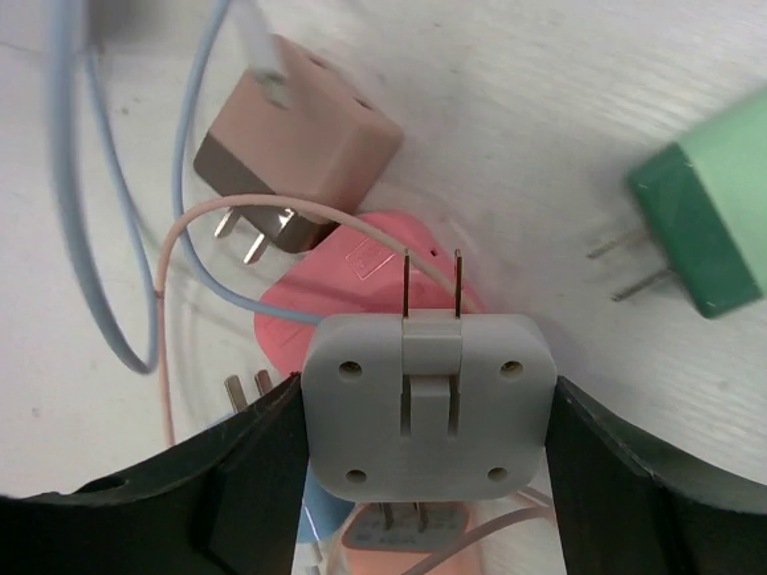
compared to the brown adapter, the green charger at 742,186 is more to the right in this shot.
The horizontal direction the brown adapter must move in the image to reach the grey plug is right.
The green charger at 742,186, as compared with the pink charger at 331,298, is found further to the right in the image.
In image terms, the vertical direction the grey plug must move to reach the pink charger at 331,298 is up.
